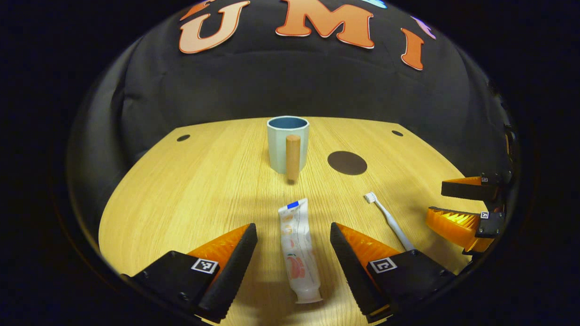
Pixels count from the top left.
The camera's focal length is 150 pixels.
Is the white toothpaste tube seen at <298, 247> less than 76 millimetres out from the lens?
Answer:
no
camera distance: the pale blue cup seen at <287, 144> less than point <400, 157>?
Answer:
yes
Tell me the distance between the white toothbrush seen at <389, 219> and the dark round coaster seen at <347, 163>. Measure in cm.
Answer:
17.3 centimetres
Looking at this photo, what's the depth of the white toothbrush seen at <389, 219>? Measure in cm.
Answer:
18.7 centimetres
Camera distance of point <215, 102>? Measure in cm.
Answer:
49.8 centimetres
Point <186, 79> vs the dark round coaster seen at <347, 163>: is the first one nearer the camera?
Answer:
no
